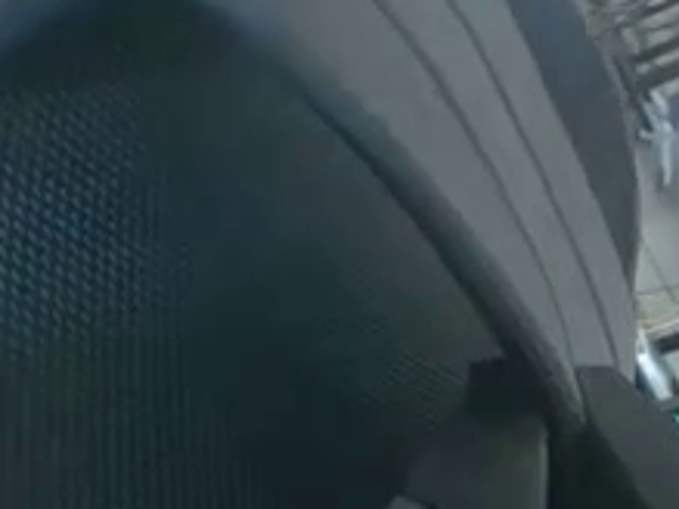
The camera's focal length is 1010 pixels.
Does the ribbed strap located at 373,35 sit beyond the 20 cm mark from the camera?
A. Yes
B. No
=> B
